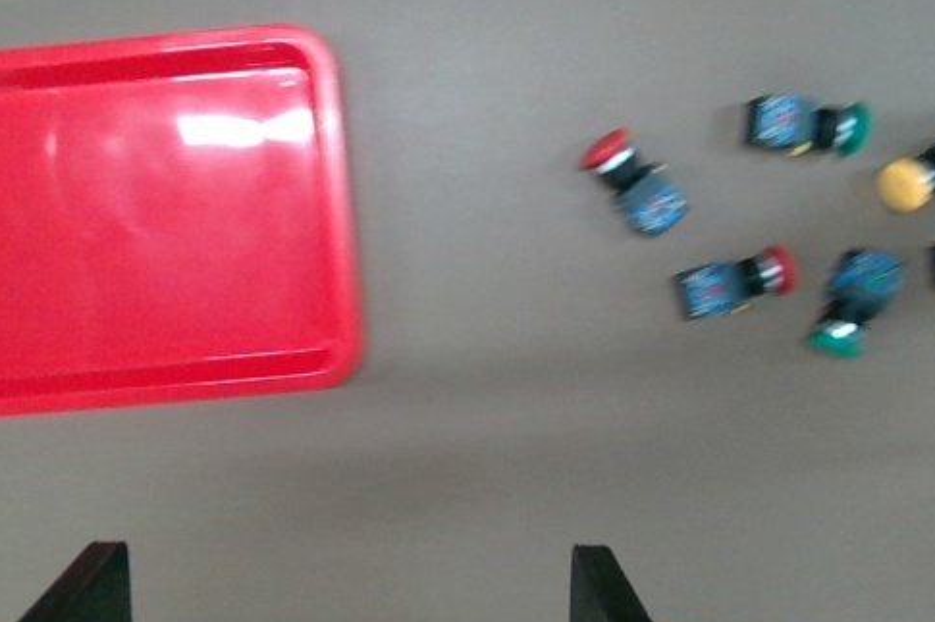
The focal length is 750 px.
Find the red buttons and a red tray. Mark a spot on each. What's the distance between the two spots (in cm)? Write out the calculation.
Red buttons: pixel (633, 183), depth ≈ 54.3 cm
Red tray: pixel (116, 222), depth ≈ 56.4 cm
Gap in the image plane ≈ 38.5 cm
Depth gap = 56.4 − 54.3 = 2.1 cm
Distance = √(gap in the image plane² + depth gap²) = √(38.5² + 2.1²) = 38.6 cm
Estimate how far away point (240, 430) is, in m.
0.580
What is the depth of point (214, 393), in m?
0.546
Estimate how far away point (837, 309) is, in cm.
55.7
